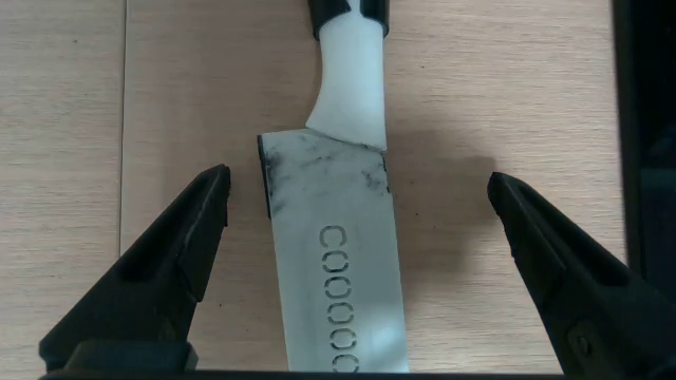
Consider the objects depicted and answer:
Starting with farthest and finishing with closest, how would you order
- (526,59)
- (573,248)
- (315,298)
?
(526,59) → (315,298) → (573,248)

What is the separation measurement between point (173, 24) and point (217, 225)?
3.50 inches

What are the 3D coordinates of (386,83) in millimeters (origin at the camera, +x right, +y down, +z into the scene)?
(21, -44, 145)

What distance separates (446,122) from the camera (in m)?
0.146

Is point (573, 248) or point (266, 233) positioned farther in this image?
point (266, 233)

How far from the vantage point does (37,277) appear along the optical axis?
0.130 metres

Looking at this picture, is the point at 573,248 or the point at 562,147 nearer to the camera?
the point at 573,248

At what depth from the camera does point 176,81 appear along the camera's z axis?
13.9 cm

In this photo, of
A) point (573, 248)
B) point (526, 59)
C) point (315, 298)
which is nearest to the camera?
point (573, 248)

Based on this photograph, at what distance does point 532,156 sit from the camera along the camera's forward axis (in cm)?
14.7

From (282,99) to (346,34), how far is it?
36 millimetres

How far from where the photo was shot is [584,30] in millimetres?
151

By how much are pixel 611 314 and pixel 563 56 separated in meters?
0.125

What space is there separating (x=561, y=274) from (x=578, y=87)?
0.105 meters

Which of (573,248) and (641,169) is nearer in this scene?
(573,248)

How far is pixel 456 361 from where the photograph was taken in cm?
14.1

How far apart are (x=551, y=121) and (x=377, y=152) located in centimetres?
8.4

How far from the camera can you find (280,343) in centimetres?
13.6

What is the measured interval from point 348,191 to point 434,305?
63mm

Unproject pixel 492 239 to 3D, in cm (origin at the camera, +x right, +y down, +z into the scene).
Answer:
(6.5, 2.1, 14.4)

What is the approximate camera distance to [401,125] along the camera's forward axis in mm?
144

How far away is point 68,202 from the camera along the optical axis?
0.132 metres

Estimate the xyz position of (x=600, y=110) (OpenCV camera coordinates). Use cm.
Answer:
(11.5, -3.4, 14.9)
